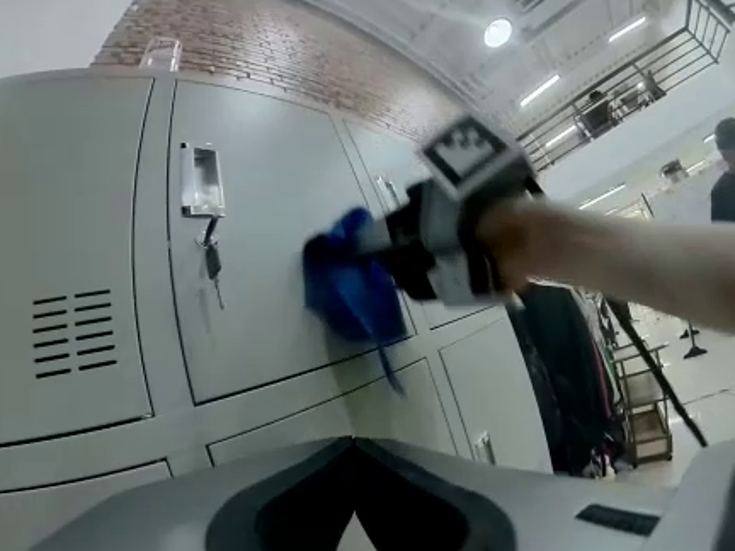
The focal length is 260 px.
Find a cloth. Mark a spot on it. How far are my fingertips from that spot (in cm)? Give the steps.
Where the fingertips would meet: pixel (373, 424), depth ~ 11.0 cm
Cloth: pixel (349, 293), depth ~ 25.1 cm
Forward = object depth - fingertip depth = 25.1 - 11.0 = 14.1 cm
Right of the fingertips ~ -1.4 cm
Down from the fingertips ~ -6.6 cm
Distance = sqrt(forward**2 + right**2 + down**2) = sqrt(14.1**2 + (-1.4)**2 + (-6.6)**2) = 15.6 cm
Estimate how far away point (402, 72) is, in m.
2.29
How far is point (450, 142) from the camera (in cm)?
18.3
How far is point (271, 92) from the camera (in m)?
0.34
